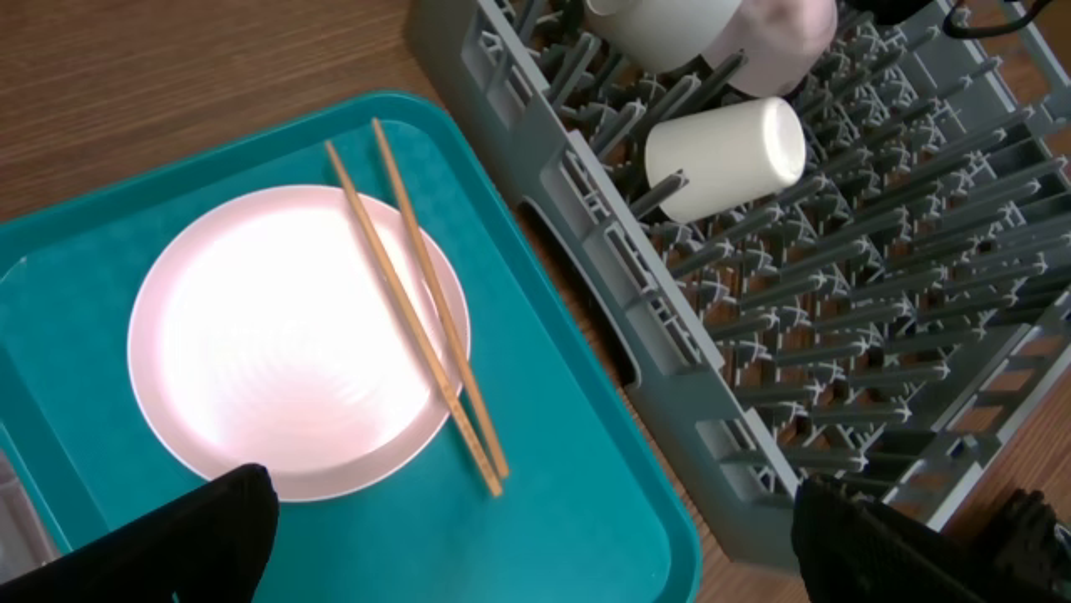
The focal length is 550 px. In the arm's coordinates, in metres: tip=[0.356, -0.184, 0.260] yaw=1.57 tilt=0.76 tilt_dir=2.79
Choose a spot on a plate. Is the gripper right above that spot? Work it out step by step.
Plate: pixel (280, 382)
Going straight down, the gripper lands at: (404, 455)
Error right in the image ~ -0.074 m
Error up in the image ~ 0.041 m
Image right, in the arm's axes = (cos(yaw), sin(yaw)) = (cos(1.57), sin(1.57)) = (0.001, 1.000)
Image up, in the arm's axes = (-sin(yaw), cos(yaw)) = (-1.000, 0.001)
Move = error right * image right + error up * image up = -0.074 * (0.001, 1.000) + 0.041 * (-1.000, 0.001) = (-0.041, -0.074) m
New position = tip + move = (0.356, -0.184) + (-0.041, -0.074) = (0.315, -0.258) m
Length of the move = sqrt((-0.041)**2 + (-0.074)**2) = 0.085 m
Lined up (within 0.02 m)? 0.085 >= 0.02, so no
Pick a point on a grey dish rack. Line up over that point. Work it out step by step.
Grey dish rack: pixel (839, 319)
Going straight down, the gripper lands at: (404, 455)
Error right in the image ~ 0.330 m
Error up in the image ~ 0.106 m
Image right, in the arm's axes = (cos(yaw), sin(yaw)) = (cos(1.57), sin(1.57)) = (0.001, 1.000)
Image up, in the arm's axes = (-sin(yaw), cos(yaw)) = (-1.000, 0.001)
Move = error right * image right + error up * image up = 0.330 * (0.001, 1.000) + 0.106 * (-1.000, 0.001) = (-0.106, 0.330) m
New position = tip + move = (0.356, -0.184) + (-0.106, 0.330) = (0.250, 0.146) m
Length of the move = sqrt((-0.106)**2 + 0.330**2) = 0.347 m
Lined up already (within 0.02 m)? 0.347 >= 0.02, so no
